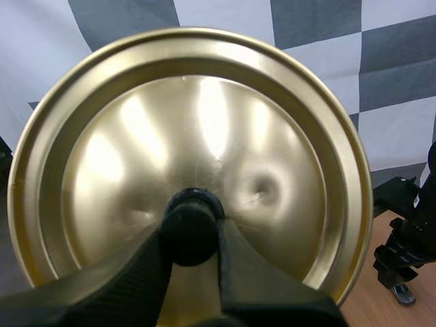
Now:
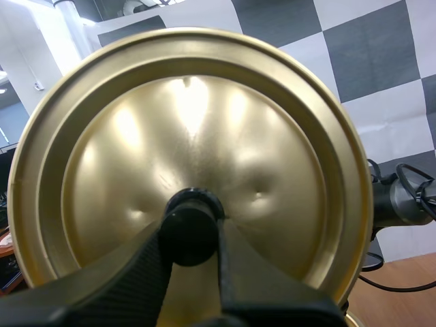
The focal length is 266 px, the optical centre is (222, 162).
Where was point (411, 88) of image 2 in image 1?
[350, 42]
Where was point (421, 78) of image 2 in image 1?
[362, 31]
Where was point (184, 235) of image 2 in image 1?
moved
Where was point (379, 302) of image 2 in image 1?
hidden
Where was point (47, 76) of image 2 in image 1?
out of view
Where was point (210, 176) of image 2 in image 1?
moved
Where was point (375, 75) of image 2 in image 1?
[317, 20]
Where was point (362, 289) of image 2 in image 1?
hidden
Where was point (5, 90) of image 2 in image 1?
out of view
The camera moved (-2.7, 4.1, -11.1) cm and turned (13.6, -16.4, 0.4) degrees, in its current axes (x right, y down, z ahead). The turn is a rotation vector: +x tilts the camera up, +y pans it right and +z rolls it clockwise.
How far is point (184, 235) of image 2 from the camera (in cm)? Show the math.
In image 1: it moved, so can't triangulate
Depth by eye ≈ 11.3 cm
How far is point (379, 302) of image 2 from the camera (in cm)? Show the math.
In image 1: hidden, so can't triangulate
Depth by eye ≈ 54.1 cm
